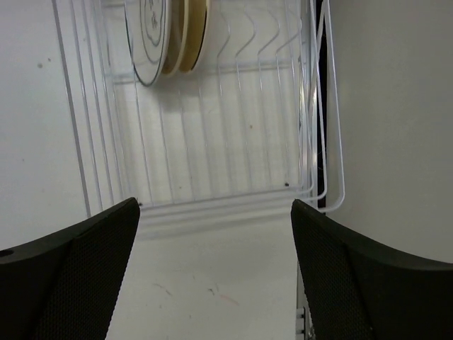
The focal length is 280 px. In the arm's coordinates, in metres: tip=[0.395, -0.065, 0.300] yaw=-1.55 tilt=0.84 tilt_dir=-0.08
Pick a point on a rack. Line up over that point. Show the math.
Rack: pixel (216, 141)
Going straight down, the gripper lands at: (203, 174)
Gap right in the image ≈ 0.020 m
Gap up in the image ≈ 0.052 m
Image right, in the arm's axes = (cos(yaw), sin(yaw)) = (cos(-1.55), sin(-1.55)) = (0.021, -1.000)
Image up, in the arm's axes = (-sin(yaw), cos(yaw)) = (1.000, 0.021)
Move = gap right * image right + gap up * image up = 0.020 * (0.021, -1.000) + 0.052 * (1.000, 0.021) = (0.052, -0.019) m
Goal = tip + move = (0.395, -0.065) + (0.052, -0.019) = (0.447, -0.084) m
Length of the move = sqrt(0.052^2 + (-0.019)^2) = 0.055 m
Lined up before the move (within 0.02 m)? 0.055 >= 0.02, so no
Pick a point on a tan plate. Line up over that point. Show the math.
Tan plate: pixel (199, 10)
Going straight down, the gripper lands at: (203, 174)
Gap right in the image ≈ -0.007 m
Gap up in the image ≈ 0.177 m
Image right, in the arm's axes = (cos(yaw), sin(yaw)) = (cos(-1.55), sin(-1.55)) = (0.021, -1.000)
Image up, in the arm's axes = (-sin(yaw), cos(yaw)) = (1.000, 0.021)
Move = gap right * image right + gap up * image up = -0.007 * (0.021, -1.000) + 0.177 * (1.000, 0.021) = (0.177, 0.011) m
Goal = tip + move = (0.395, -0.065) + (0.177, 0.011) = (0.572, -0.054) m
Length of the move = sqrt(0.177^2 + 0.011^2) = 0.177 m
Lined up before the move (within 0.02 m)? 0.177 >= 0.02, so no
